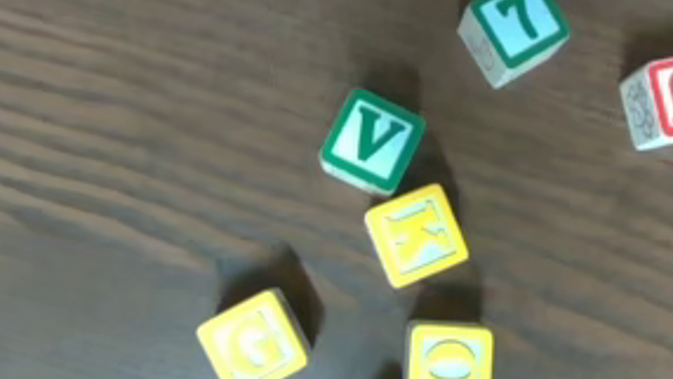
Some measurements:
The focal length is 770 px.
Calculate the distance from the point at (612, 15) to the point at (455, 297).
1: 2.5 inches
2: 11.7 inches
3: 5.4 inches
3: 5.4 inches
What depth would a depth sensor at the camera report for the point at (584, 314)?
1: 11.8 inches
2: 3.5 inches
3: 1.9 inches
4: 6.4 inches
1: 11.8 inches
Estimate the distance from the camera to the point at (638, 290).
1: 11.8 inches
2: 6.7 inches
1: 11.8 inches
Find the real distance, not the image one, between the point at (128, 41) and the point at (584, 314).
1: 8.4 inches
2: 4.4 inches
1: 8.4 inches
